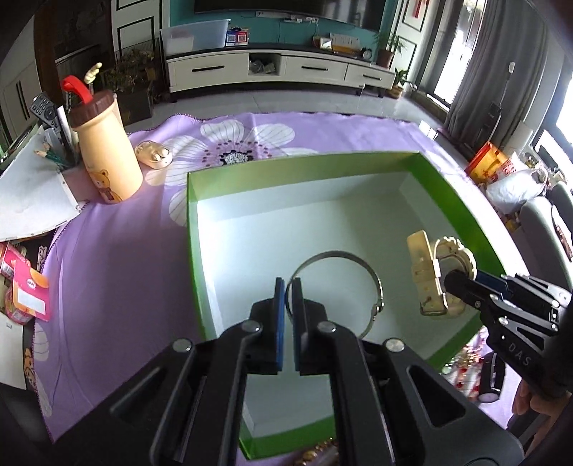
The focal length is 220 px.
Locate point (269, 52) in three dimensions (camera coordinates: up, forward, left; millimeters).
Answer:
(1307, 1255, 126)

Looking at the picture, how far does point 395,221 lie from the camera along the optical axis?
257 millimetres

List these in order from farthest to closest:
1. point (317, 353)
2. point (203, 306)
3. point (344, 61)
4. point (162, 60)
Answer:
1. point (344, 61)
2. point (162, 60)
3. point (203, 306)
4. point (317, 353)

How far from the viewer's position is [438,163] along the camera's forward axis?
1.241ft

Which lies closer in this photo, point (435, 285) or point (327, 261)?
point (435, 285)

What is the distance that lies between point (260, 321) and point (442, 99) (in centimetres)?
321.0

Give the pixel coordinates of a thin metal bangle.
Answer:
(341, 284)

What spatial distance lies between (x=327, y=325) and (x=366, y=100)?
221.1cm

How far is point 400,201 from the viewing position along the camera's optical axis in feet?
0.921

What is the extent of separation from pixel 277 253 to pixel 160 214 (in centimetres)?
14.4

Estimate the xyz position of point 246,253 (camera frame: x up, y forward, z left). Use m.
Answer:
(-0.025, 0.210, 0.039)

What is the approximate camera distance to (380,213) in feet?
0.862

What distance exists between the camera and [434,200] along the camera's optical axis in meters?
0.233

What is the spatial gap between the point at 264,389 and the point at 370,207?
23.6 cm

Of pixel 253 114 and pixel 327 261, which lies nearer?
pixel 327 261

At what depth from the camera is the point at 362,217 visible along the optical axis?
255 millimetres

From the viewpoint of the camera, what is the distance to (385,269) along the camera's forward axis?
0.215 meters

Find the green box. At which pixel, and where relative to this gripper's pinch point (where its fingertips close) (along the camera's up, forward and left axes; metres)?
[192, 229], offset (0.033, 0.014, 0.065)

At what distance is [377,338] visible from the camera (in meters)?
0.171
